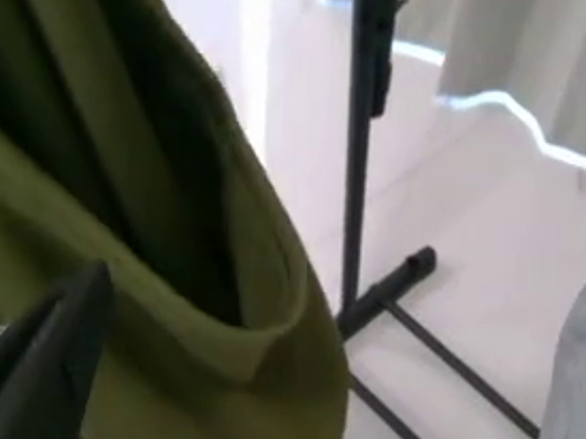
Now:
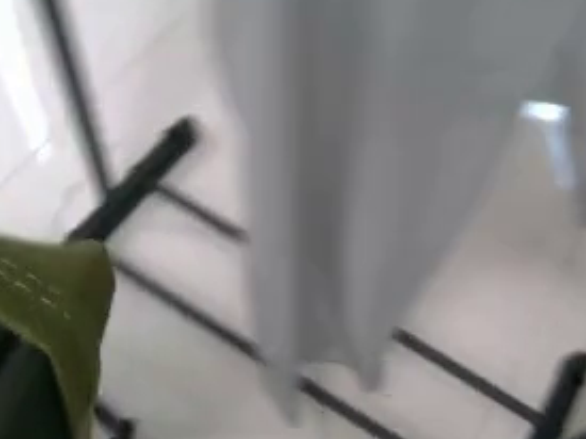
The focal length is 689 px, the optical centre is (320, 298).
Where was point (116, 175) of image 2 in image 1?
[361, 287]
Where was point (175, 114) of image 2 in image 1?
[418, 244]
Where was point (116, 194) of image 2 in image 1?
[357, 306]
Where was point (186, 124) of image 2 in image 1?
[423, 254]
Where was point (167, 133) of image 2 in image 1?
[407, 259]
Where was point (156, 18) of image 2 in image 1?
[412, 153]
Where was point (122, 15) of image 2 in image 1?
[382, 148]
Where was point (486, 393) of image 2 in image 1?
out of view
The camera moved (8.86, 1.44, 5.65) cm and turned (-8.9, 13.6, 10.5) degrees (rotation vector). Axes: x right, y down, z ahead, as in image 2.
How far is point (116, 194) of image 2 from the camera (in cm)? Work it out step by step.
Same point in image 1: (357, 306)
Lens distortion: small
Without the rotation = (357, 306) rotated by (8.9, -13.6, -10.5) degrees = (183, 206)
Parallax in x = 183 - 116 = 67 px
Pixels from centre = 183 - 320 = -137 px
Depth = (focal length × move right - pixels from centre × move ahead) / parallax = (689 × 8.86 - (-137) × 5.65) / 67 = (6104.54 - (-774.05)) / 67 = 6878.59 / 67 = 102.7 cm
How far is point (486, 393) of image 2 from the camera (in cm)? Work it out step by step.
Same point in image 1: out of view, so can't triangulate
Depth ≈ 102.7 cm
